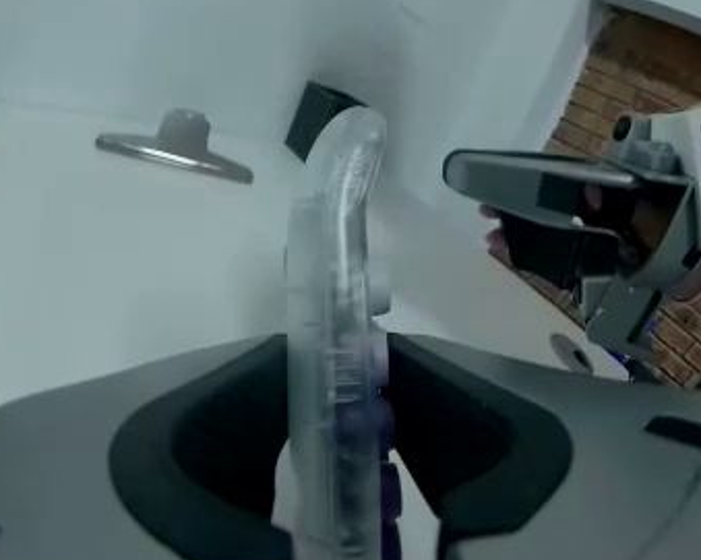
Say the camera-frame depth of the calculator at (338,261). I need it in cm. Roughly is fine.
I'd say 9cm.
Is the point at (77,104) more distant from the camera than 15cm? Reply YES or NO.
YES.
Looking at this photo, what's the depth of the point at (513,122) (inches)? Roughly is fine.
That's 29in.
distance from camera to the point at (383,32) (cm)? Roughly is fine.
The point at (383,32) sits about 47cm away.
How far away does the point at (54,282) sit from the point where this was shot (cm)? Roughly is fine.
17cm from the camera.
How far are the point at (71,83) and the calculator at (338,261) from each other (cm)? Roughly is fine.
Looks like 47cm.
